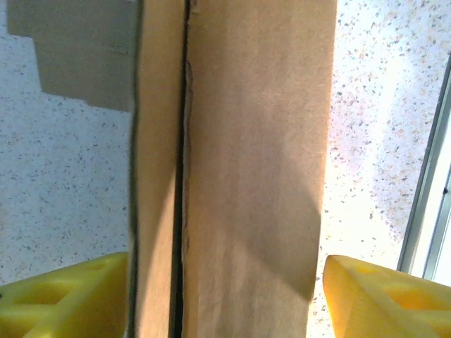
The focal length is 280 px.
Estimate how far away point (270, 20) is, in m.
0.082
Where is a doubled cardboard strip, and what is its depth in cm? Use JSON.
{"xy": [261, 53], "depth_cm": 8.3}
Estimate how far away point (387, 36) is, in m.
0.227
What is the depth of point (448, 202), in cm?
22.6
